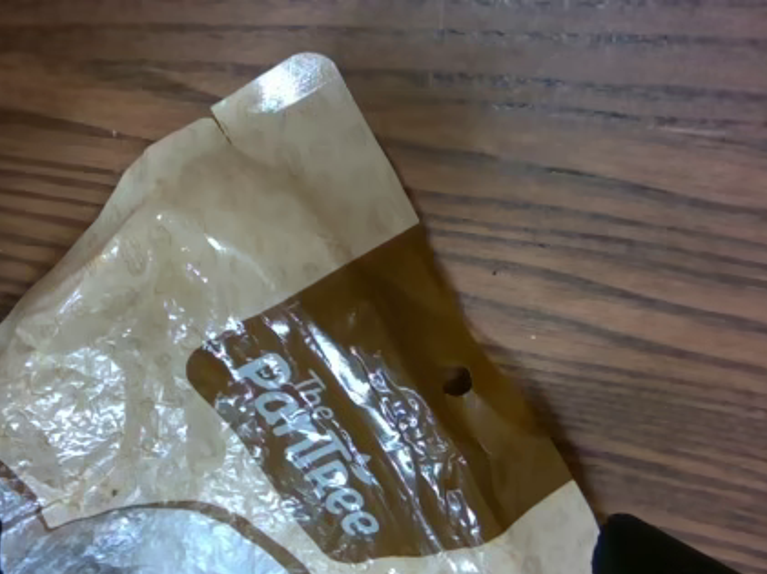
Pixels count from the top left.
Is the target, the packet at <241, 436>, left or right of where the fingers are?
Left for the packet at <241, 436>.
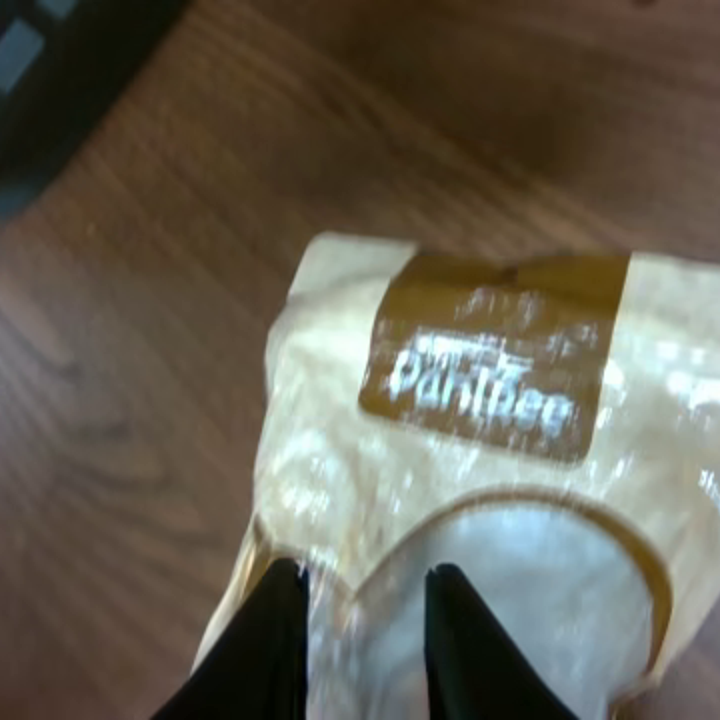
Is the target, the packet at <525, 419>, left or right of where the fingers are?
Right for the packet at <525, 419>.
